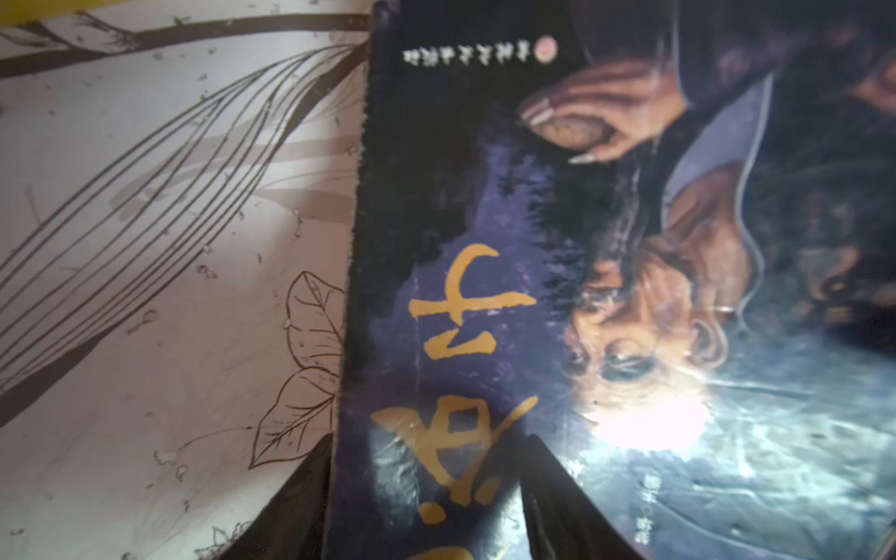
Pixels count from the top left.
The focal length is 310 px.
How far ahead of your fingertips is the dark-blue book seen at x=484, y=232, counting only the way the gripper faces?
0.020m
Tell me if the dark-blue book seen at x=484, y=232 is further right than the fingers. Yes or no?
yes
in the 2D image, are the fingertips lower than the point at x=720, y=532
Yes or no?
no
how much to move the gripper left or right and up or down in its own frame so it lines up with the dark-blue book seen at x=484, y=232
0.016m to the right, then 0.059m up
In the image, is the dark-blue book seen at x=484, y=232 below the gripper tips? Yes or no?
no
